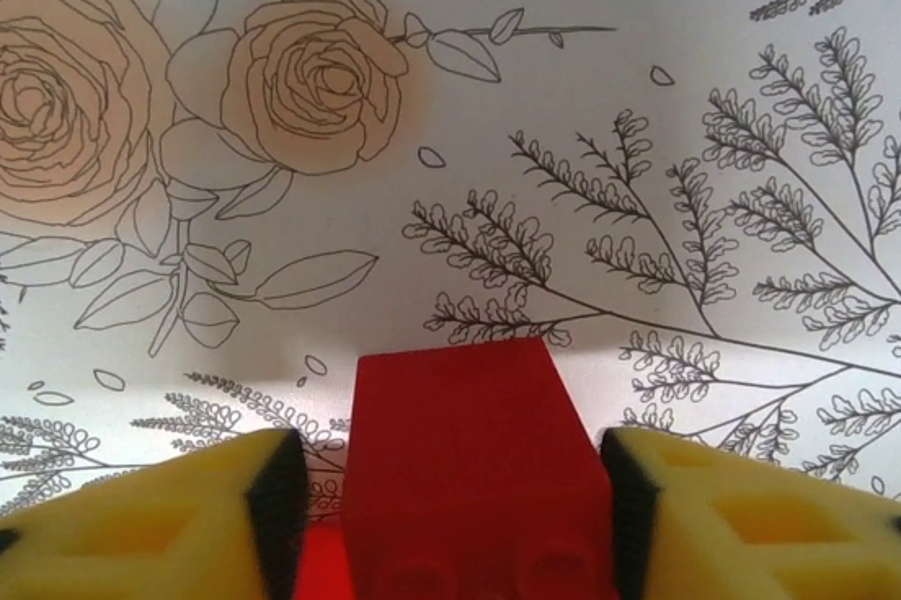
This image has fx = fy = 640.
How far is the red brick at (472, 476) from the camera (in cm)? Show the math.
Real span ≈ 3.2 cm
Edges: (345, 476), (606, 476)
Apparent span = 606 − 345 = 261 px
Depth = focal length × real span ÷ apparent span = 640 × 3.2 ÷ 261 = 7.8 cm
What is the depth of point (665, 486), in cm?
7.0
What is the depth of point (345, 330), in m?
0.11
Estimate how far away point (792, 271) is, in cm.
10.8
